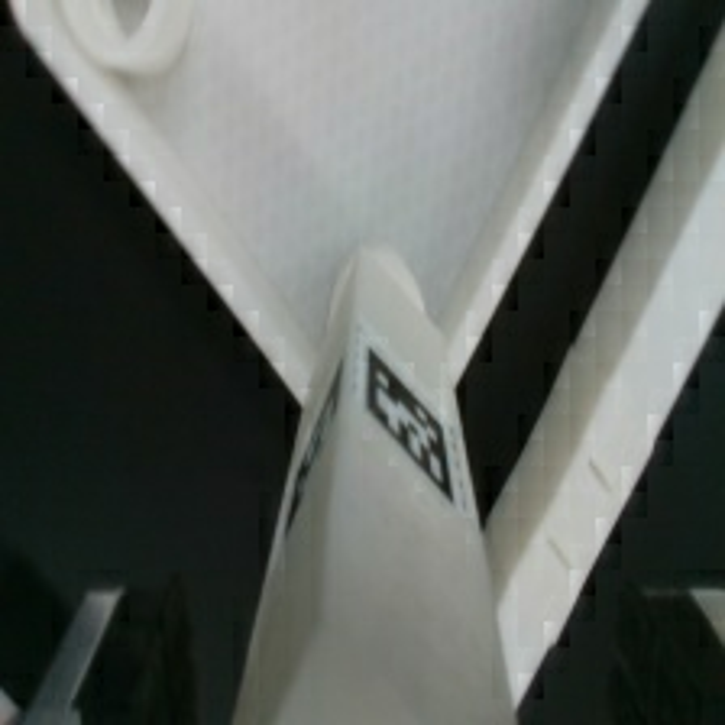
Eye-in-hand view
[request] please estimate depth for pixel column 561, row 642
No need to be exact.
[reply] 8 in
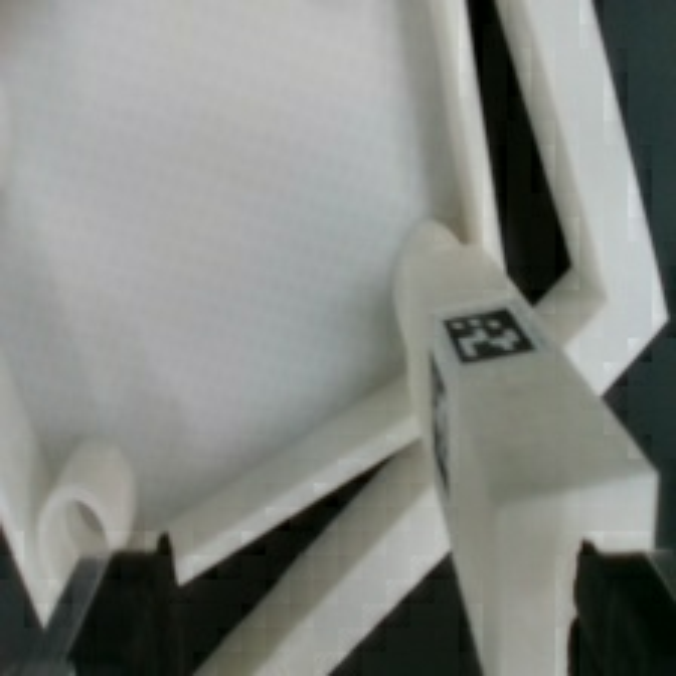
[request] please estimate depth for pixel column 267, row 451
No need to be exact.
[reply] 9 in
